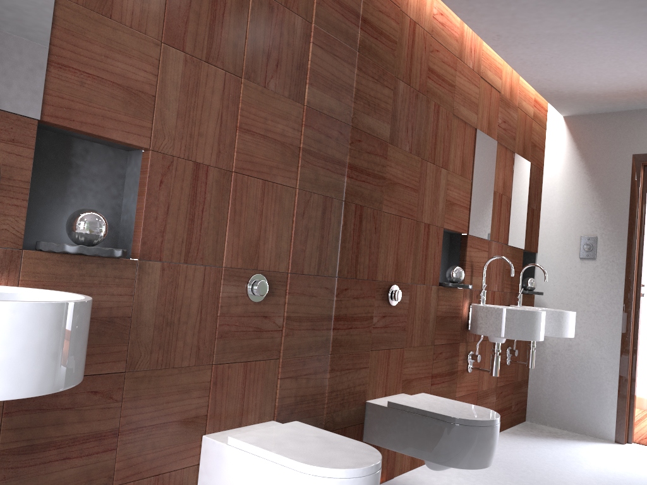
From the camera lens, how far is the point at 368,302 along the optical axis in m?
2.20

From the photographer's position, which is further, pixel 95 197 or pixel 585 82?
pixel 585 82

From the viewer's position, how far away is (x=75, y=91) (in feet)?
4.72

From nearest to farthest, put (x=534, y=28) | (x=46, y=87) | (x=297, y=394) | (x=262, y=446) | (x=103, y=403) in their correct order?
(x=46, y=87), (x=103, y=403), (x=262, y=446), (x=534, y=28), (x=297, y=394)

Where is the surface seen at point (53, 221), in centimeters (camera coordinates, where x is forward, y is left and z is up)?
(152, 73, 6)

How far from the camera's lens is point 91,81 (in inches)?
57.9

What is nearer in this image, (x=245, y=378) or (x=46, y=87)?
(x=46, y=87)

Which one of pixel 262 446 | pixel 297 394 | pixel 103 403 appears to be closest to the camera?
pixel 103 403

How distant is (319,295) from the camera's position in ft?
7.28

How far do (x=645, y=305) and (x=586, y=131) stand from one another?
1.84ft

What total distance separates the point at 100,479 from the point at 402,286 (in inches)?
46.5

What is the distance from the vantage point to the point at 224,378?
1859mm

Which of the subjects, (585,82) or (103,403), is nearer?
(103,403)

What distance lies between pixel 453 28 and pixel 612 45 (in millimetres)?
573

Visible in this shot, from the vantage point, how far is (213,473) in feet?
5.72

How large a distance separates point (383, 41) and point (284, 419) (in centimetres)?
154

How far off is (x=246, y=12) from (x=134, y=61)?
50 centimetres

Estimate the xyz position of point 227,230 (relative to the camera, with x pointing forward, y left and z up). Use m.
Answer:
(1.85, 0.32, 0.04)

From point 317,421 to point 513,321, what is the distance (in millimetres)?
887

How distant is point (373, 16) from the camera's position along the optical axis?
2.33 metres

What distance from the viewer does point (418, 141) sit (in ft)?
7.00

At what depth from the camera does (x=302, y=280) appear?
2140 millimetres

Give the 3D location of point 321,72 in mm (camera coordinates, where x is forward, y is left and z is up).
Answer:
(2179, 9, 660)
